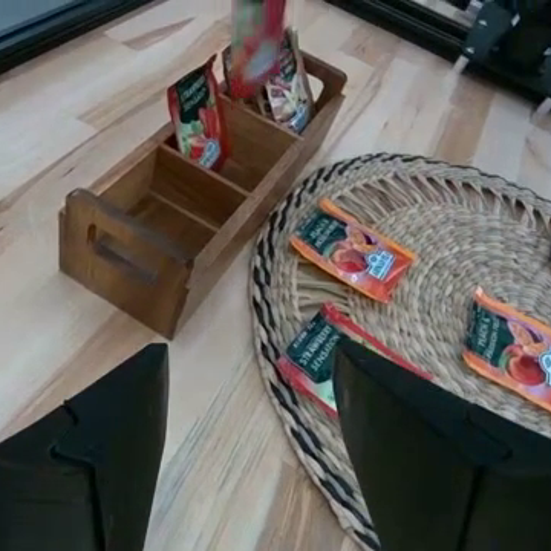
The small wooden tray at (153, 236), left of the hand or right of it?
left

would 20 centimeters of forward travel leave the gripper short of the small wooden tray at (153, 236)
no

